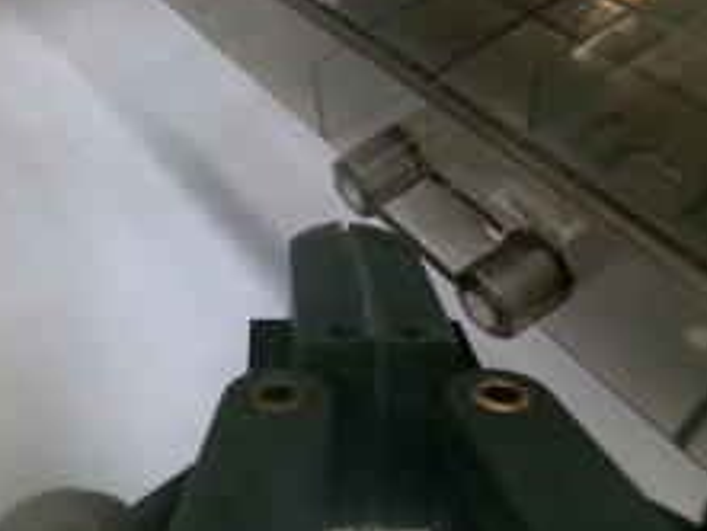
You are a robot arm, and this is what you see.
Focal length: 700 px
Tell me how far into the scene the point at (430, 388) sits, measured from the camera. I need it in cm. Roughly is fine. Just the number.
7

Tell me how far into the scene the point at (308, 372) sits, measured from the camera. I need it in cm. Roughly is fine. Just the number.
7

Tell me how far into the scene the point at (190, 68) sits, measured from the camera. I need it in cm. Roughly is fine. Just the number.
20

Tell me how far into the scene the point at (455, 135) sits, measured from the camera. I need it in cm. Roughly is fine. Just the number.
9

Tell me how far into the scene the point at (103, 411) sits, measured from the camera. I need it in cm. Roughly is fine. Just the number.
14

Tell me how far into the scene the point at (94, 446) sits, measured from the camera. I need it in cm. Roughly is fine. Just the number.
14

